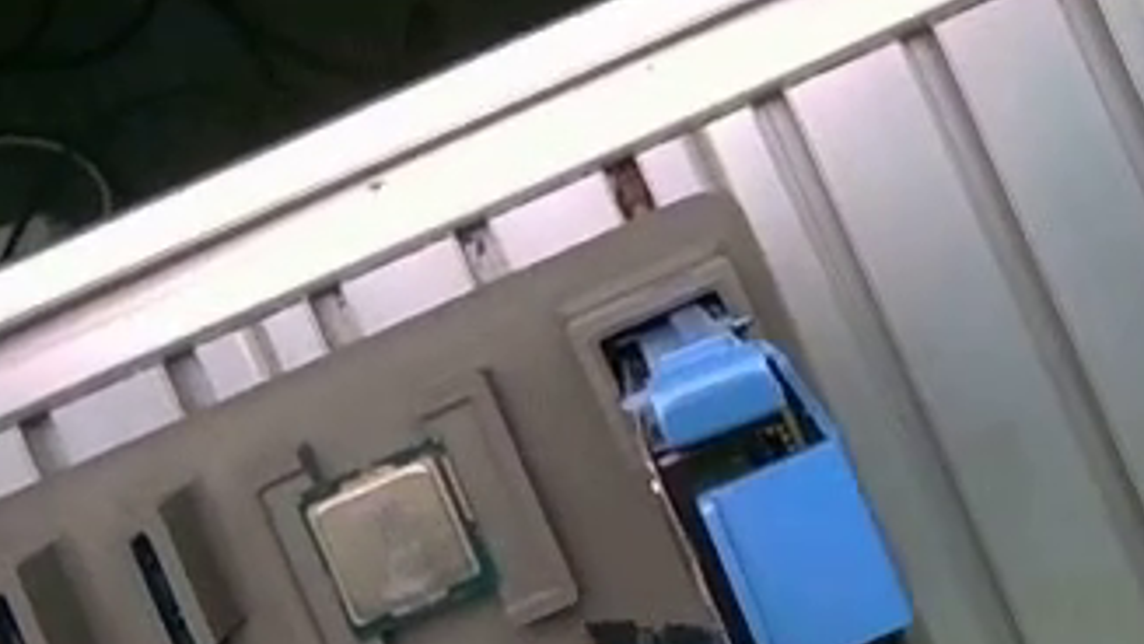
Ignore everything else; how wide is the processor chip @ x=393, y=533? Use cm. Number only.
Answer: 3.4
Please report the distance between the lens and the processor chip @ x=393, y=533. Use cm. Number only.
Answer: 32.2
